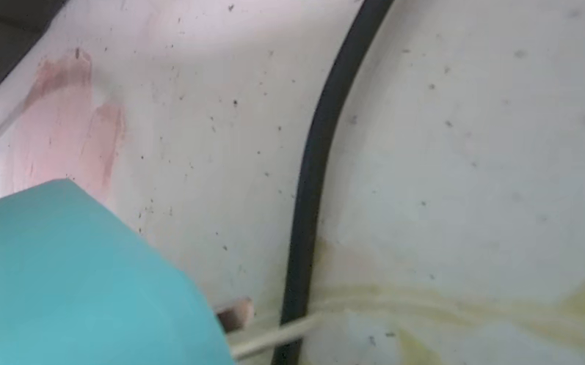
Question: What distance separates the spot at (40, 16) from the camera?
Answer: 25.2 cm

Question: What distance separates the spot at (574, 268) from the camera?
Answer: 13.0 cm

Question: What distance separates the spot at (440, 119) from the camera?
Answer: 14.6 cm

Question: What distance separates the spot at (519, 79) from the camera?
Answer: 13.8 cm

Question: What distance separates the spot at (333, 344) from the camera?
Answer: 15.5 cm

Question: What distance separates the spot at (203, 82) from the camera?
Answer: 19.2 cm

